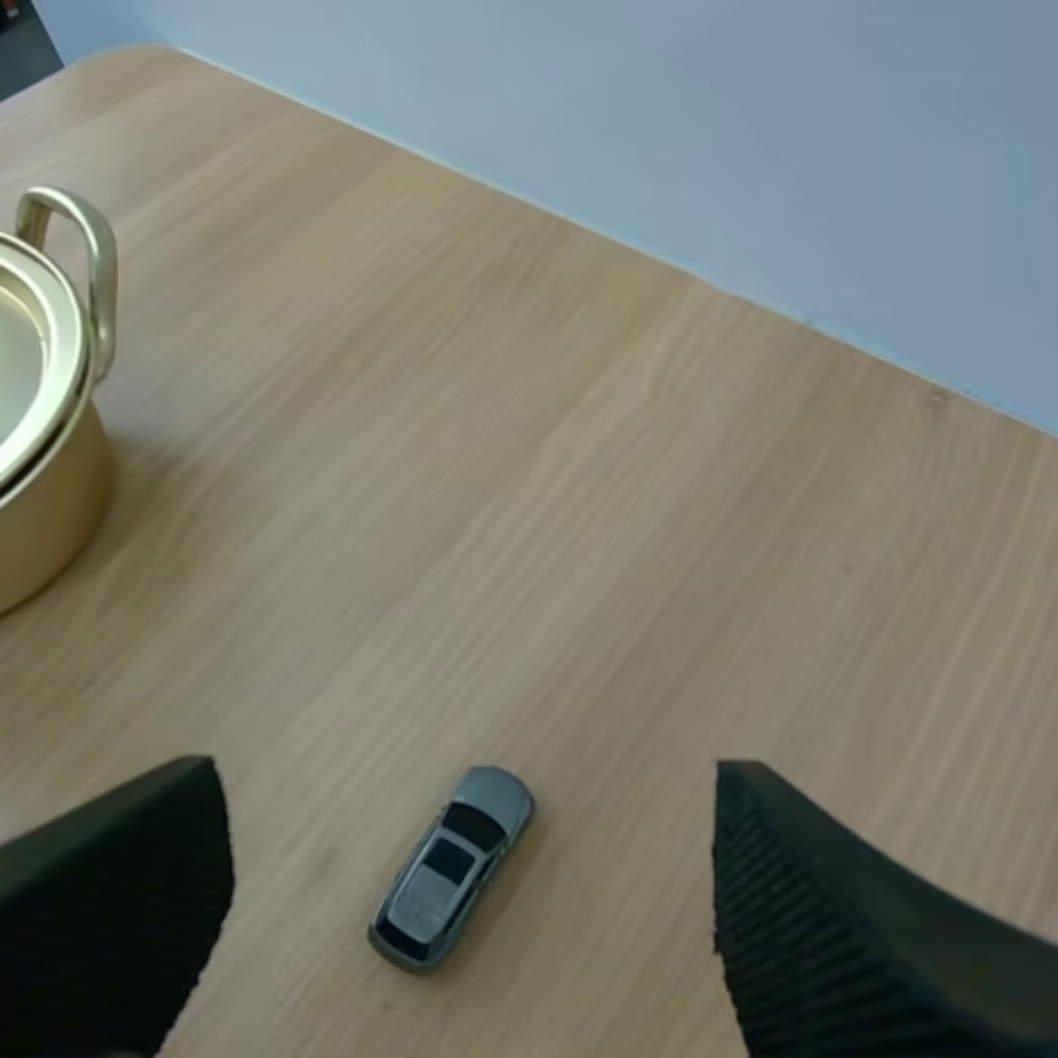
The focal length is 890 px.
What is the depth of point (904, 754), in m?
0.318
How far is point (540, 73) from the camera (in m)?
0.423
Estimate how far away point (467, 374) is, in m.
0.415
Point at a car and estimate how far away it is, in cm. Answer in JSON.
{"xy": [415, 931], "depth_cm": 26.2}
